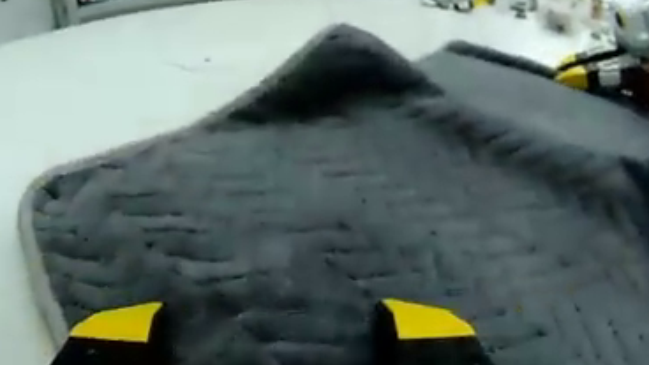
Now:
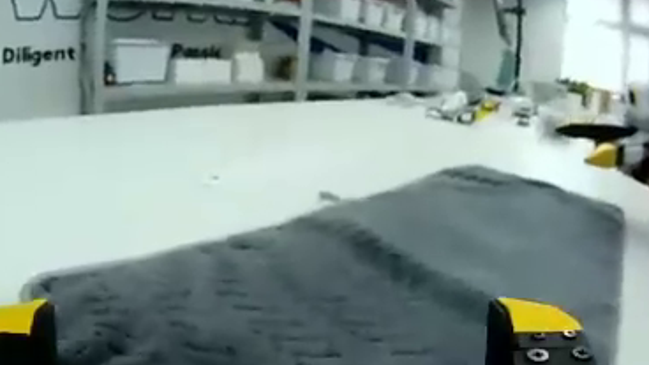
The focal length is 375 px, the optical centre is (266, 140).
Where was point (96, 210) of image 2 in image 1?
[66, 114]
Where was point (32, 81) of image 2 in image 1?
[3, 16]
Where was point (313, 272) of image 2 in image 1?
[340, 149]
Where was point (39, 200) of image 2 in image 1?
[3, 116]
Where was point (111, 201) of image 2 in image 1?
[84, 102]
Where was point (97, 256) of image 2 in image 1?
[67, 163]
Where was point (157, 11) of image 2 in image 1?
out of view
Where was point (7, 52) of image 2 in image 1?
out of view
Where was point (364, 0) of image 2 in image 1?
out of view
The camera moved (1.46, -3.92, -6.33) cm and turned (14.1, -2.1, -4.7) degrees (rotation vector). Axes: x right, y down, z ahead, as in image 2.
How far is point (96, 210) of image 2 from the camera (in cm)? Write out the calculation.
Match in image 1: (66, 114)
Lens distortion: too large to triangulate
Estimated depth ≈ 38.0 cm
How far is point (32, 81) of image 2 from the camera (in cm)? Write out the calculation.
Match in image 1: (3, 16)
Lens distortion: too large to triangulate
Estimated depth ≈ 217.1 cm
